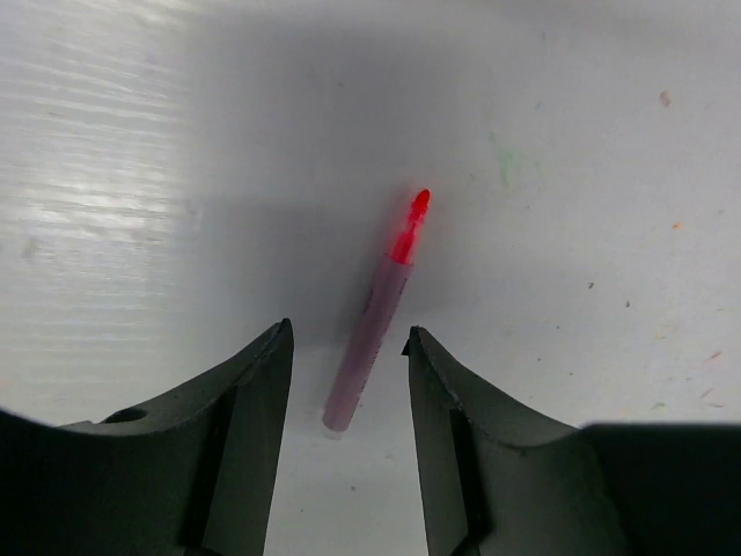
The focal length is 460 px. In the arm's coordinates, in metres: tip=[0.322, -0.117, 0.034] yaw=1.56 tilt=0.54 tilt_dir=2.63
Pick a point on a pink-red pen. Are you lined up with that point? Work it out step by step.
Pink-red pen: at (391, 275)
Where the gripper would land: (336, 305)
Error right in the image ≈ 0.021 m
Error up in the image ≈ 0.010 m
Image right, in the arm's axes = (cos(yaw), sin(yaw)) = (cos(1.56), sin(1.56)) = (0.011, 1.000)
Image up, in the arm's axes = (-sin(yaw), cos(yaw)) = (-1.000, 0.011)
Move = error right × image right + error up × image up = 0.021 × (0.011, 1.000) + 0.010 × (-1.000, 0.011) = (-0.010, 0.021) m
New position = tip + move = (0.322, -0.117) + (-0.010, 0.021) = (0.312, -0.096) m
Length of the move = √((-0.010)² + 0.021²) = 0.023 m
Lined up (within 0.02 m)? 0.023 ≥ 0.02, so no
